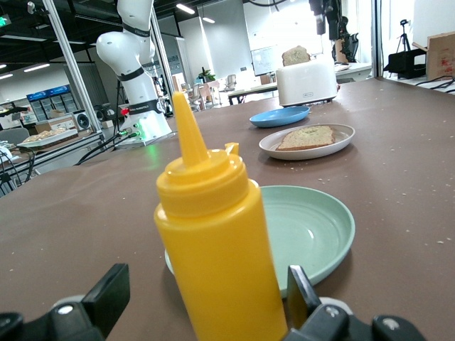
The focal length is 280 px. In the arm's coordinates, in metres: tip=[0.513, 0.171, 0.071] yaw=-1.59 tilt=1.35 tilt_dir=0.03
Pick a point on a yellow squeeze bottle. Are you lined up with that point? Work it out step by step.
Yellow squeeze bottle: pixel (210, 217)
Spot straight below the gripper: below the picture
Offset right in the picture ≈ 0.017 m
Offset up in the picture ≈ -0.045 m (measured parallel to the ground, though from here the point appears above the landing spot)
Picture right, in the arm's axes = (cos(yaw), sin(yaw)) = (cos(-1.59), sin(-1.59)) = (-0.019, -1.000)
Picture up, in the arm's axes = (-sin(yaw), cos(yaw)) = (1.000, -0.019)
Move = offset right * picture right + offset up * picture up = 0.017 * (-0.019, -1.000) + (-0.045) * (1.000, -0.019) = (-0.045, -0.016) m
Goal = tip + move = (0.513, 0.171) + (-0.045, -0.016) = (0.468, 0.155) m
Distance to move = sqrt((-0.045)^2 + (-0.016)^2) = 0.048 m
Lined up (within 0.02 m)? 0.048 >= 0.02, so no
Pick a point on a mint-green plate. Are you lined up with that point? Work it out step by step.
Mint-green plate: pixel (310, 224)
Spot straight below the gripper: below the picture
Offset right in the picture ≈ 0.090 m
Offset up in the picture ≈ 0.139 m
Picture right, in the arm's axes = (cos(yaw), sin(yaw)) = (cos(-1.59), sin(-1.59)) = (-0.019, -1.000)
Picture up, in the arm's axes = (-sin(yaw), cos(yaw)) = (1.000, -0.019)
Move = offset right * picture right + offset up * picture up = 0.090 * (-0.019, -1.000) + 0.139 * (1.000, -0.019) = (0.137, -0.093) m
Goal = tip + move = (0.513, 0.171) + (0.137, -0.093) = (0.650, 0.078) m
Distance to move = sqrt(0.137^2 + (-0.093)^2) = 0.166 m
Lined up (within 0.02 m)? 0.166 >= 0.02, so no
